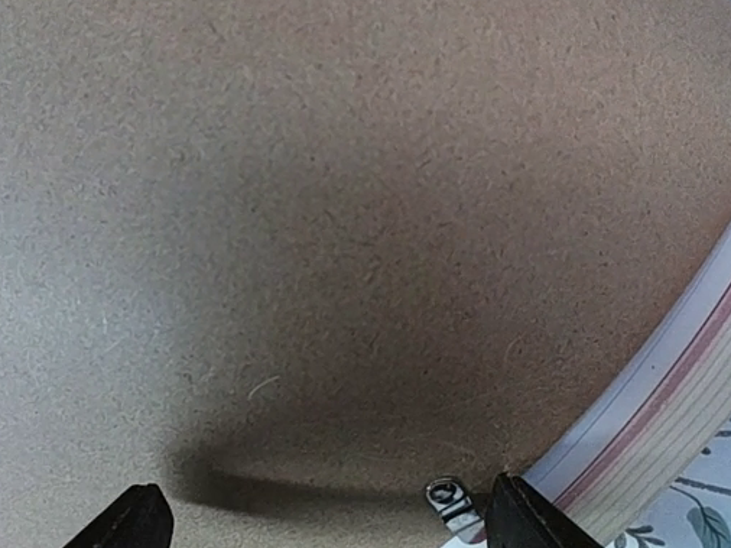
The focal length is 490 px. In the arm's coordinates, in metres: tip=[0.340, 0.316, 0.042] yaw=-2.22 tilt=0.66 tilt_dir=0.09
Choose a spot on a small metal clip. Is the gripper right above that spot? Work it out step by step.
Small metal clip: at (447, 493)
Spot straight below the gripper: (343, 496)
Error right in the picture ≈ 0.021 m
Error up in the picture ≈ -0.001 m
Picture right, in the arm's axes = (cos(yaw), sin(yaw)) = (cos(-2.22), sin(-2.22)) = (-0.605, -0.797)
Picture up, in the arm's axes = (-sin(yaw), cos(yaw)) = (0.797, -0.605)
Move = error right * picture right + error up * picture up = 0.021 * (-0.605, -0.797) + (-0.001) * (0.797, -0.605) = (-0.014, -0.016) m
Target = tip + move = (0.340, 0.316) + (-0.014, -0.016) = (0.326, 0.300) m
Distance to move = sqrt((-0.014)^2 + (-0.016)^2) = 0.021 m
Lined up (within 0.02 m)? 0.021 >= 0.02, so no
